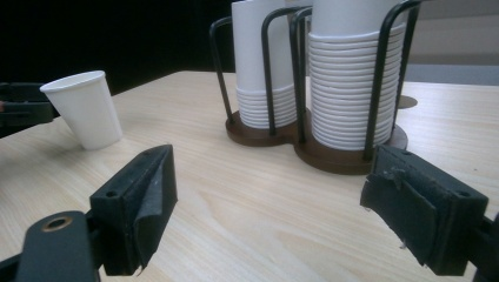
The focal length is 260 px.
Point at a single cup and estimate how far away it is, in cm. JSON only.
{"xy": [85, 108], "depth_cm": 31.2}
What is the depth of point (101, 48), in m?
0.925
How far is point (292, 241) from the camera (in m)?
0.173
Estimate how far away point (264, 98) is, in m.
0.276
